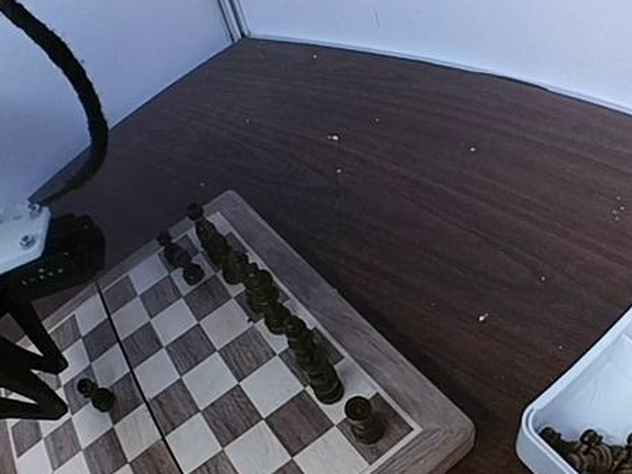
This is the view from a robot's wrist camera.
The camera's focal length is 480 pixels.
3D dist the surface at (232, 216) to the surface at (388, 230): 12.8 cm.
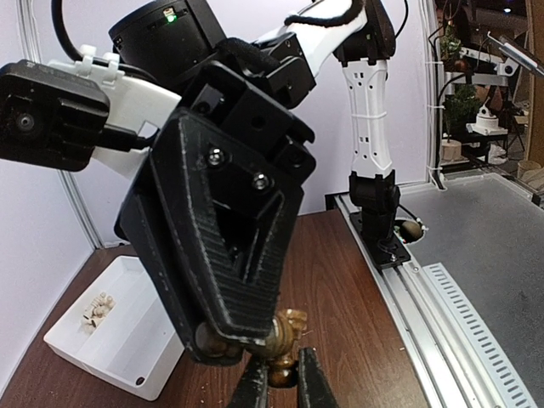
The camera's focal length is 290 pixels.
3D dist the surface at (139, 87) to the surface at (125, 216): 5.8 cm.
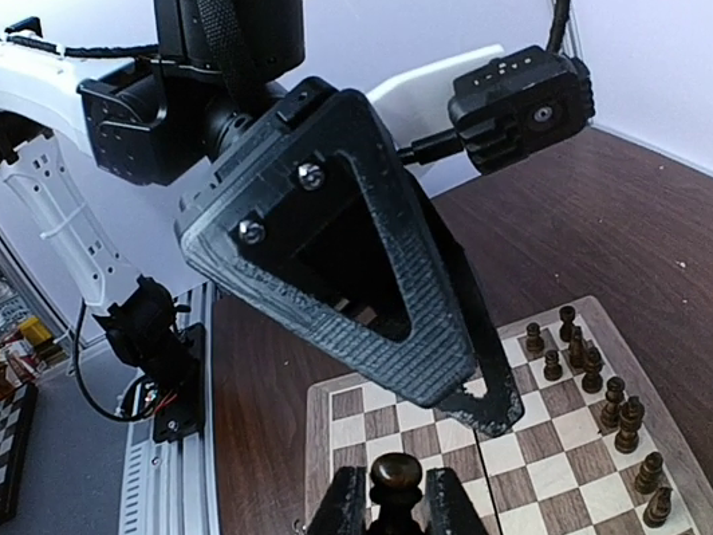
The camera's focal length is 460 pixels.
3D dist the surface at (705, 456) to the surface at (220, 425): 46.1 cm.
